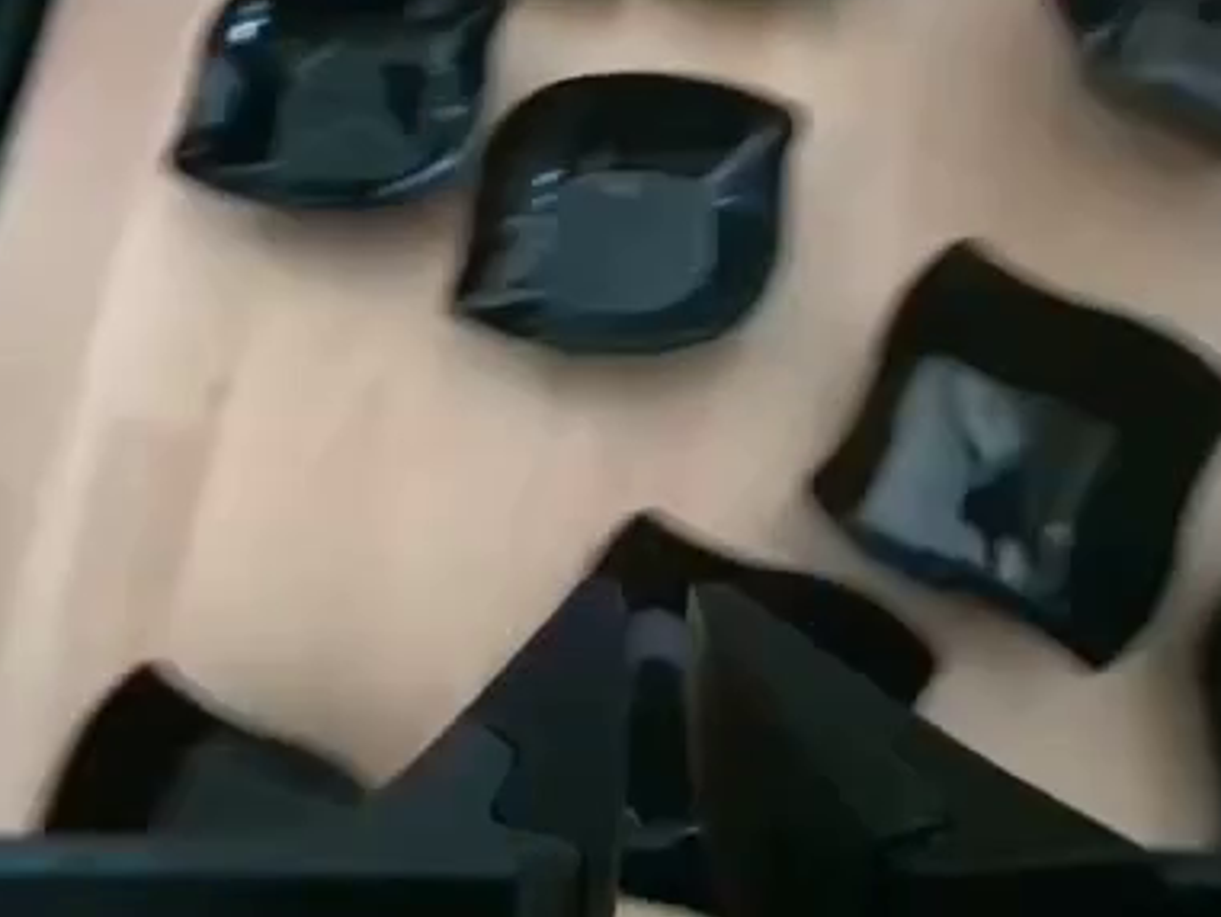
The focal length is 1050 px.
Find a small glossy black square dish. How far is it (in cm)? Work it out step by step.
Location: (341, 84)
Edge pixels: (203, 48), (478, 111)
Size in the image = √((478 − 203)² + (111 − 48)²) = 282 px
Real size ≈ 8.6 cm
Depth = focal length × real size ÷ size in the image = 1050 × 8.6 ÷ 282 = 32.0 cm
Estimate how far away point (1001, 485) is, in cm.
28.6
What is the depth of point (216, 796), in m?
0.263
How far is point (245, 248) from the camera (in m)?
0.323
